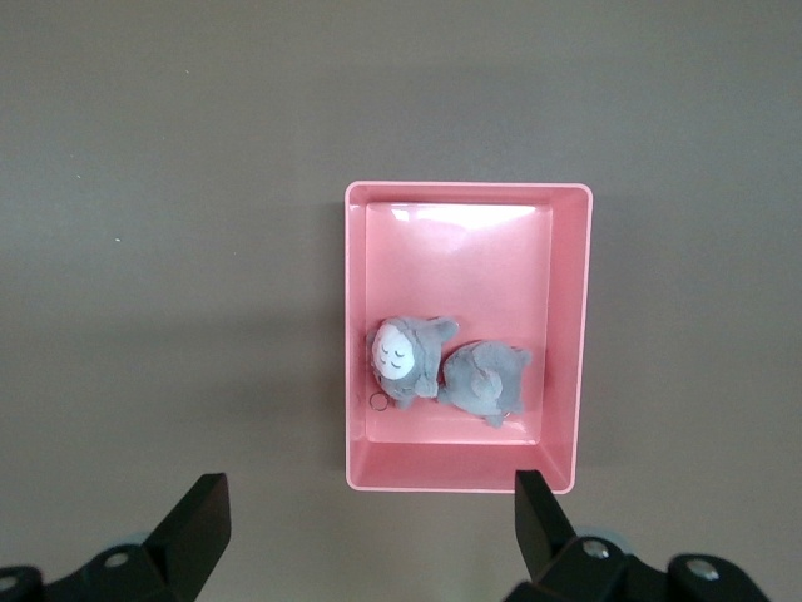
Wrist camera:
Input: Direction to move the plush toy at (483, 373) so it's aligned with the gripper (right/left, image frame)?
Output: left
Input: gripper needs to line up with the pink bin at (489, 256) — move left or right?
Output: right
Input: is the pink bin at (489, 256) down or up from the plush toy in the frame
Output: up
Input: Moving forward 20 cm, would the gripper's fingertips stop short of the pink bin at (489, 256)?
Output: yes
